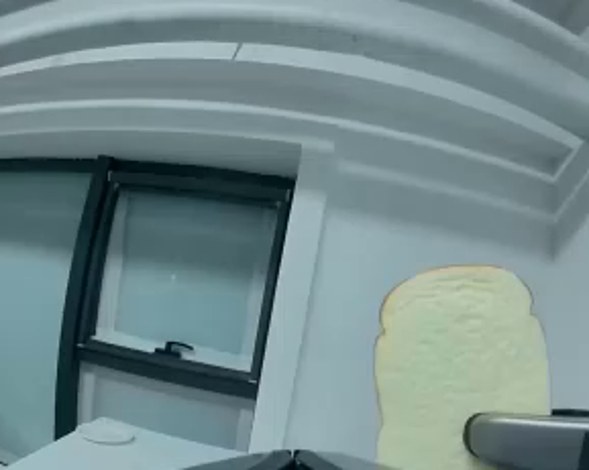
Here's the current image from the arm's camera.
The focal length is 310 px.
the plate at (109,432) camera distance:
728mm
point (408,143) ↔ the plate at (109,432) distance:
1398mm
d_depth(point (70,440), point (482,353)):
476mm
